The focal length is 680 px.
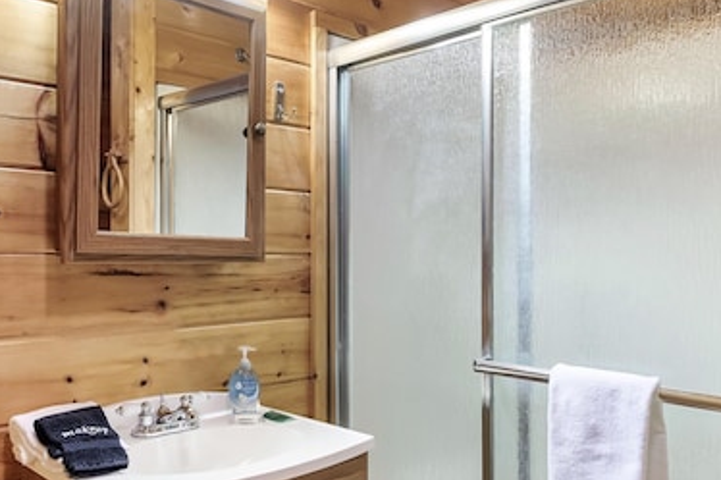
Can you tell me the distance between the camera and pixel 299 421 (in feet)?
5.33

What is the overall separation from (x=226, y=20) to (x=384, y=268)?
796mm

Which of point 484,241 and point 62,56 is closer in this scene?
point 62,56

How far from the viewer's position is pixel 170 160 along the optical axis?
1.56 metres

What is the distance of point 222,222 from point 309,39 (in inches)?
25.6

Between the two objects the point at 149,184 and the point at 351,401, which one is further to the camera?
the point at 351,401

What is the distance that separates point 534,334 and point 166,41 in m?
1.10

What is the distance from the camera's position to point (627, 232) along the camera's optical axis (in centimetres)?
156

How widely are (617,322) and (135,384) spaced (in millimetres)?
1084

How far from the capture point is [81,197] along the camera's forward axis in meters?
1.36

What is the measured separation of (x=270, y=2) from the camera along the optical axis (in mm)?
1892

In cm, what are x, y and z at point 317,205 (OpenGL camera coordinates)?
(-13, 10, -198)

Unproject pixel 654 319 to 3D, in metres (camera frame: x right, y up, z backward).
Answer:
(0.60, -0.17, -1.51)

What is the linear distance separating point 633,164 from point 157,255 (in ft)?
3.46

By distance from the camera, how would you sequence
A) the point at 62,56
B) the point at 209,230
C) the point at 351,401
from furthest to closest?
the point at 351,401 → the point at 209,230 → the point at 62,56

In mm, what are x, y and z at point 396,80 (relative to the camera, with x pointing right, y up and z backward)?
(92, 446, -1963)

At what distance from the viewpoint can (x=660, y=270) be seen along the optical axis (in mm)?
1510

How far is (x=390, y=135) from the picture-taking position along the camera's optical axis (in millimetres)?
1978

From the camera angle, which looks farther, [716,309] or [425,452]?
[425,452]

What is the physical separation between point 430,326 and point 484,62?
26.9 inches

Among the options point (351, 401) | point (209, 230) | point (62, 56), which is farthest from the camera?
point (351, 401)

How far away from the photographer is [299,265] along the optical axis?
76.0 inches

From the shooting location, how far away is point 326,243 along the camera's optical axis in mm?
1996
